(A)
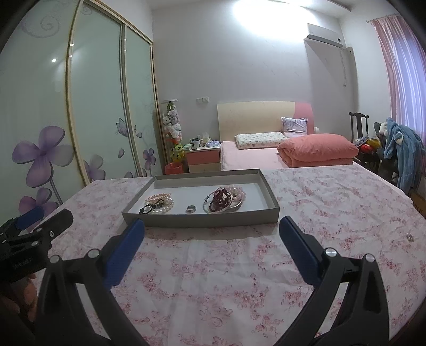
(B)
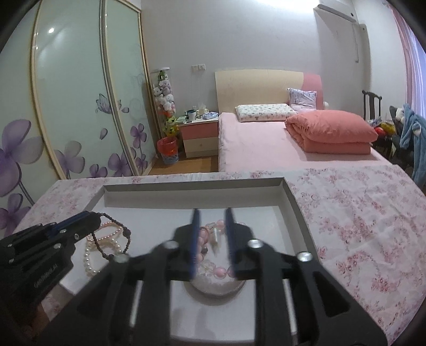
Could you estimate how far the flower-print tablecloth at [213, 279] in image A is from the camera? 19cm.
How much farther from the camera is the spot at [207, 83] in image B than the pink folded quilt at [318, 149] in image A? 75cm.
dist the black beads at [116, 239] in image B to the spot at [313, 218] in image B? 29cm.
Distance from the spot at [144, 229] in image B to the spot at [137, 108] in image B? 180cm.
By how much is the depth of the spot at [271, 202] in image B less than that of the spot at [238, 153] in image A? 159cm.
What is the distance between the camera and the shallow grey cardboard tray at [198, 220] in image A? 30cm.
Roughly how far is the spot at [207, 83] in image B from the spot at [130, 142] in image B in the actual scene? 118cm.
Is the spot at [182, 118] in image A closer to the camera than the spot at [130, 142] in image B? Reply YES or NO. NO.
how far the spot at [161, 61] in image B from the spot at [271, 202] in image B 225cm.
